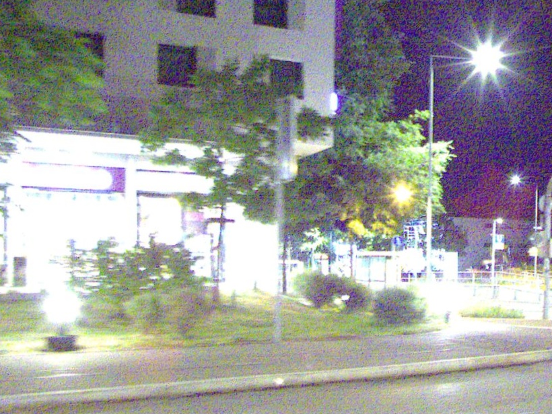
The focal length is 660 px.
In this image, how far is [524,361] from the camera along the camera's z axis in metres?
9.83

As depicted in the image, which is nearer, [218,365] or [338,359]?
[218,365]

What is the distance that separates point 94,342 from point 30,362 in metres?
1.56

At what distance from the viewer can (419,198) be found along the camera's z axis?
33699mm

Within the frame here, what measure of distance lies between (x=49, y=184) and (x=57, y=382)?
46.8 feet

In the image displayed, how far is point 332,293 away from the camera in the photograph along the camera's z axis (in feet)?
60.8

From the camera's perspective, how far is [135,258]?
12422 millimetres

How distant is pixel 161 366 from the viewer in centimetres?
821

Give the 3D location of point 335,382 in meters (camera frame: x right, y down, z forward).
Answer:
(0.74, 2.08, 8.04)

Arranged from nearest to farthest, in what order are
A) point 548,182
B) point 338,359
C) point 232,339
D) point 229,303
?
point 338,359 → point 232,339 → point 229,303 → point 548,182

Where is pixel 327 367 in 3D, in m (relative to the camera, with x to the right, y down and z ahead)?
(0.67, 1.98, 8.34)

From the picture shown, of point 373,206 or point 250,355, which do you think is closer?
point 250,355

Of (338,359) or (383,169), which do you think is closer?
(338,359)

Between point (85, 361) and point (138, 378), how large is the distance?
114 centimetres

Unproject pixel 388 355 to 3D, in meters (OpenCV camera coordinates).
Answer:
(1.62, 2.05, 9.32)

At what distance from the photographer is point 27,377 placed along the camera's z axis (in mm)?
7459

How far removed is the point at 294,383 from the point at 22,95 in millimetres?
5441

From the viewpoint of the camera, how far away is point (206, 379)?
7558 mm

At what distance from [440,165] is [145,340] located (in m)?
28.1

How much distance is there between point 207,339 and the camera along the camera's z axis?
34.1 feet

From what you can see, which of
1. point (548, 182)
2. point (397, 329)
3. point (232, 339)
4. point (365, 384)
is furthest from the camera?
point (548, 182)

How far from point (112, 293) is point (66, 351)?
4357 mm

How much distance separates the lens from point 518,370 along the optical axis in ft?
28.9
